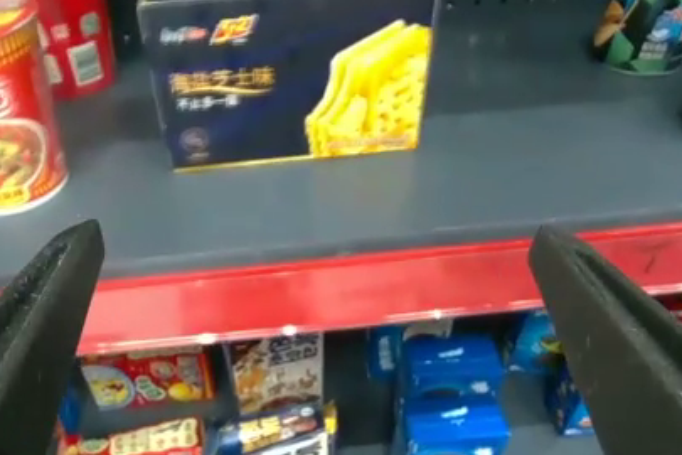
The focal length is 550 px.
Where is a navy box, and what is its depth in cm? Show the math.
Position in the image: (290, 54)
Endpoints: (152, 78), (429, 55)
Apparent size = sqrt((429 - 152)^2 + (78 - 55)^2) = 278 px
True size ≈ 15.6 cm
Distance = focal length * true size / apparent size = 550 * 15.6 / 278 = 30.9 cm
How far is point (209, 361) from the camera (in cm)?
67.1
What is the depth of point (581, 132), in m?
0.357
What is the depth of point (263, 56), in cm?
30.1
